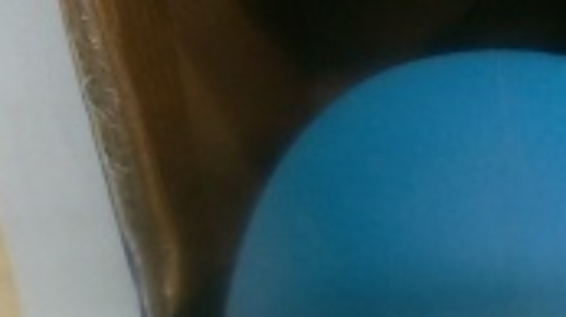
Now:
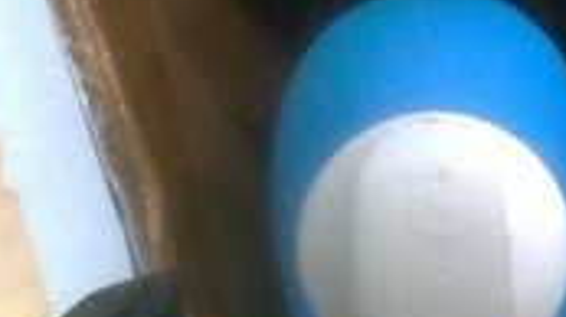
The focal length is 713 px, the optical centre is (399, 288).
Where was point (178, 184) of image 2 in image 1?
[195, 234]
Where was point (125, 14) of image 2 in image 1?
[149, 46]
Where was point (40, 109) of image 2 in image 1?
[22, 99]
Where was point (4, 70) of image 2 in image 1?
out of view
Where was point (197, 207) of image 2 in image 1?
[212, 256]
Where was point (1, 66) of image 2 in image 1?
out of view
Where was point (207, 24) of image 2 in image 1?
[226, 45]
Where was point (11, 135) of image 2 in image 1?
out of view
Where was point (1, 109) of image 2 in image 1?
out of view
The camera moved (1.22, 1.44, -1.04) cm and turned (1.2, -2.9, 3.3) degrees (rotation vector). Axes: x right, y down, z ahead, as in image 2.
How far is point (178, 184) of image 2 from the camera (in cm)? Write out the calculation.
In image 1: (195, 234)
Lens distortion: small
Corrected for the turn = (195, 234) rotated by (-1.2, 2.9, -3.3) degrees = (231, 260)
Parallax in y = 260 − 184 = 76 px
Pixels from centre = 260 − 288 = -28 px
Depth = (focal length × move down − pixels from centre × move ahead) / parallax = (713 × 1.44 − (-28) × (-1.04)) / 76 = (1026.72 − 29.12) / 76 = 997.6 / 76 = 13.1 cm
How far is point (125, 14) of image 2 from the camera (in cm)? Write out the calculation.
In image 1: (149, 46)
Lens distortion: small
Corrected for the turn = (149, 46) rotated by (-1.2, 2.9, -3.3) degrees = (178, 80)
Parallax in y = 80 − 14 = 66 px
Pixels from centre = 80 − 288 = -208 px
Depth = (focal length × move down − pixels from centre × move ahead) / parallax = (713 × 1.44 − (-208) × (-1.04)) / 66 = (1026.72 − 216.32) / 66 = 810.4 / 66 = 12.3 cm
